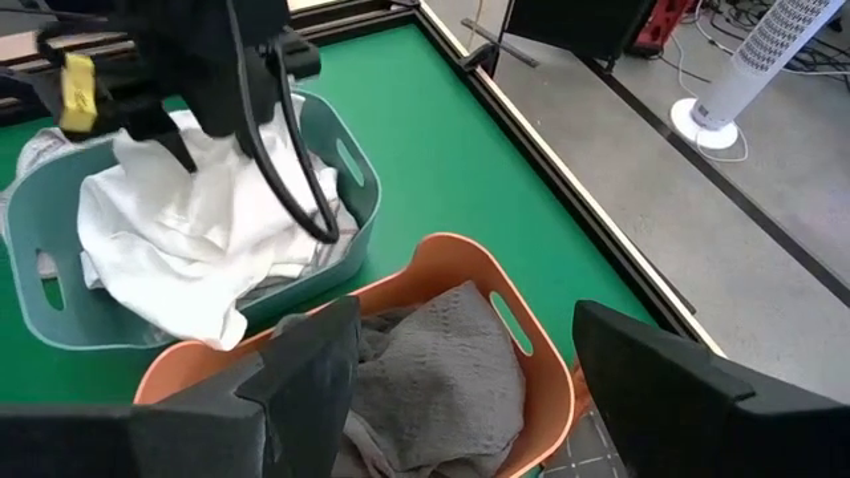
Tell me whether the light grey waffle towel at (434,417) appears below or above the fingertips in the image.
Below

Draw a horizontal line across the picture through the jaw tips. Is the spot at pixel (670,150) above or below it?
Above

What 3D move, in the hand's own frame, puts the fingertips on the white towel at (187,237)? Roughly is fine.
Left by 21 cm; down by 7 cm; forward by 24 cm

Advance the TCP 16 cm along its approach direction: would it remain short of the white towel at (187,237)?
Yes

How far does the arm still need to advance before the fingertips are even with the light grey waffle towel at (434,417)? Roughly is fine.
14 cm

